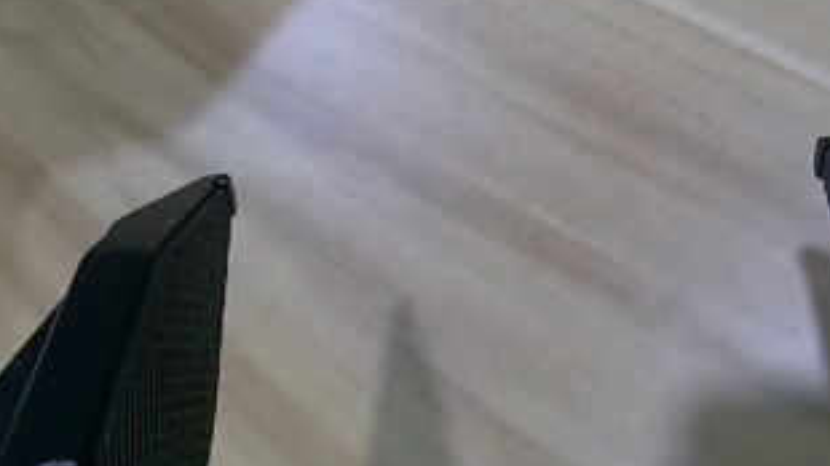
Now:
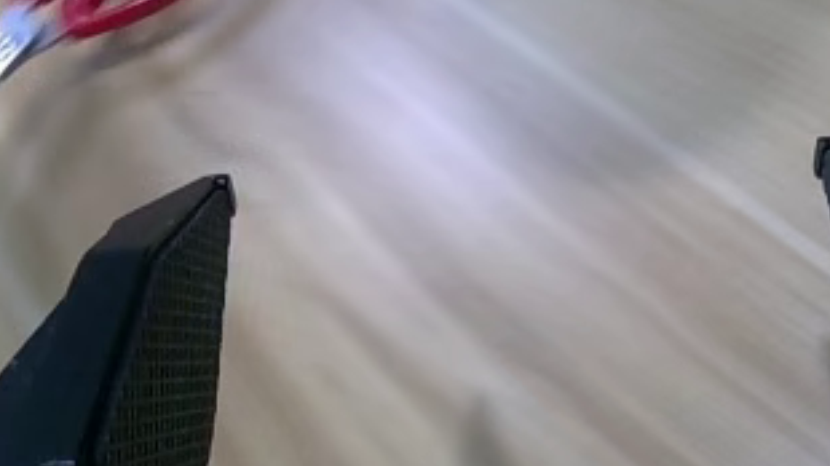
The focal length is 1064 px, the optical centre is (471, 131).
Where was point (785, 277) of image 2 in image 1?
[583, 3]
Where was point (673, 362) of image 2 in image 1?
[479, 109]
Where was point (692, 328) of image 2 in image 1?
[494, 71]
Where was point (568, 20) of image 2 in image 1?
out of view
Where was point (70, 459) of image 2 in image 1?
on the gripper
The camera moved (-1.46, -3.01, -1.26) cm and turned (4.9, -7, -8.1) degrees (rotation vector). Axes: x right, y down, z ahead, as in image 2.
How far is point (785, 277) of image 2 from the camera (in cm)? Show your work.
In image 1: (583, 3)
Lens distortion: small
Corrected for the turn = (583, 3) rotated by (-4.9, 7, 8.1) degrees = (726, 119)
Disparity in y = 119 - 277 = -158 px
Pixels from centre = 119 - 131 = -12 px
Depth = (focal length * move down - pixels from centre * move ahead) / disparity = (1064 * (-3.01) - (-12) * (-1.26)) / (-158) = (-3202.64 - 15.12) / (-158) = -3217.76 / (-158) = 20.4 cm
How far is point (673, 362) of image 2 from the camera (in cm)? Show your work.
In image 1: (479, 109)
Lens distortion: small
Corrected for the turn = (479, 109) rotated by (-4.9, 7, 8.1) degrees = (606, 211)
Disparity in y = 211 - 362 = -151 px
Pixels from centre = 211 - 131 = 80 px
Depth = (focal length * move down - pixels from centre * move ahead) / disparity = (1064 * (-3.01) - 80 * (-1.26)) / (-151) = (-3202.64 - (-100.8)) / (-151) = -3101.84 / (-151) = 20.5 cm
